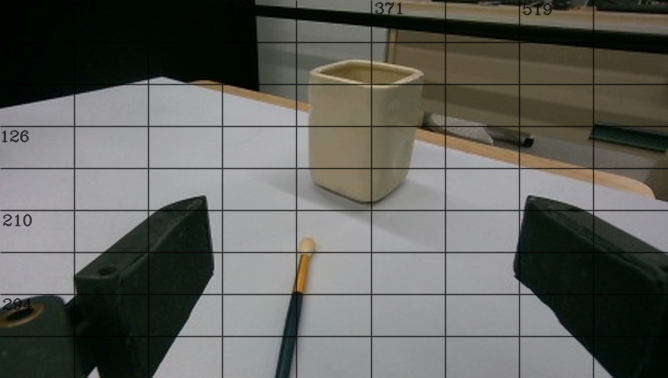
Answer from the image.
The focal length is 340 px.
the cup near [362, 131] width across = 94 millimetres
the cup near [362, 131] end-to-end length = 134 millimetres
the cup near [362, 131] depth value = 267 millimetres
